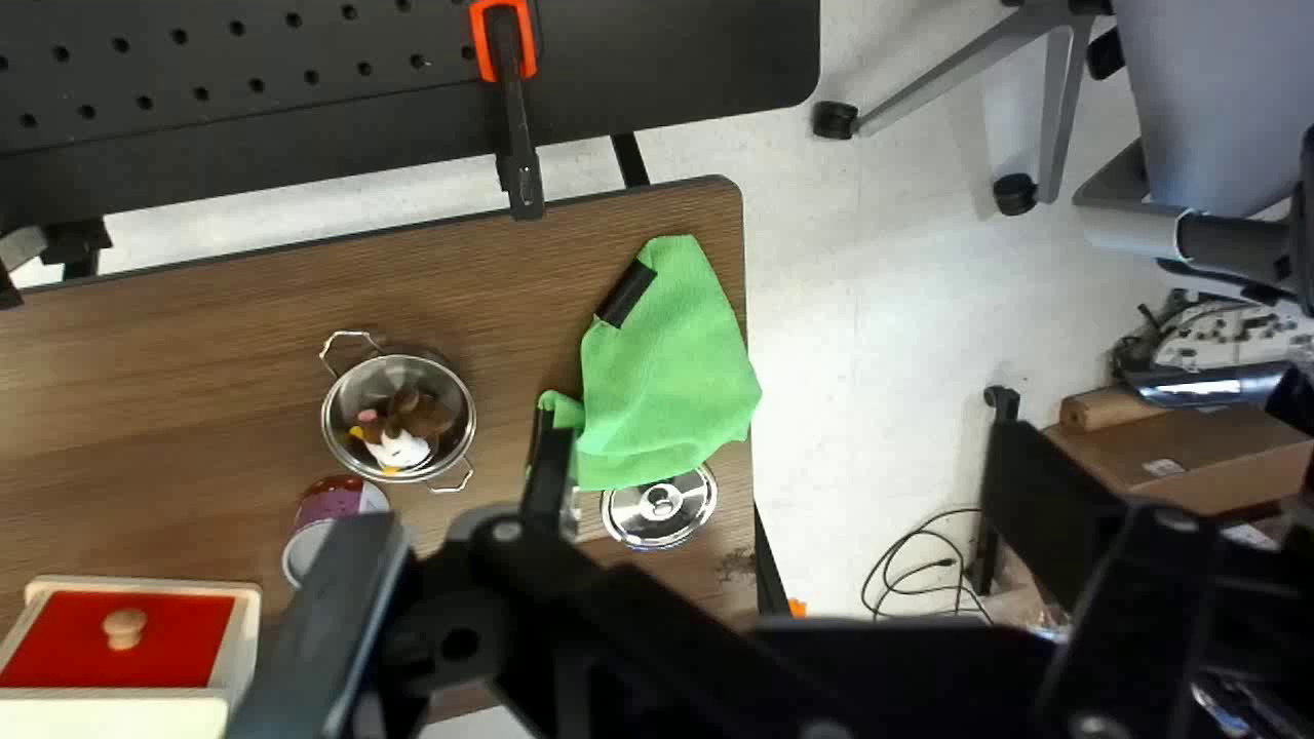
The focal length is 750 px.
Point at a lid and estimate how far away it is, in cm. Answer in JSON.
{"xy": [660, 507], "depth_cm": 61.2}
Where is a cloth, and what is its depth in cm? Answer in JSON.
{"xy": [672, 374], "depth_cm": 53.1}
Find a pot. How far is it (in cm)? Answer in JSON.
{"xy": [359, 389], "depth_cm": 50.6}
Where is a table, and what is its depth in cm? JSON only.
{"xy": [154, 411], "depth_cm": 49.5}
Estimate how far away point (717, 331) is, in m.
0.53
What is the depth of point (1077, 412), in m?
1.67
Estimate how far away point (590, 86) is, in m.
0.44
